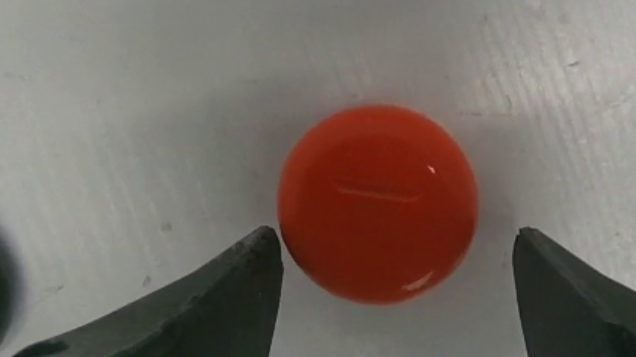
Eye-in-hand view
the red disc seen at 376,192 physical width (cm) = 4.7
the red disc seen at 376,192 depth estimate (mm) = 136
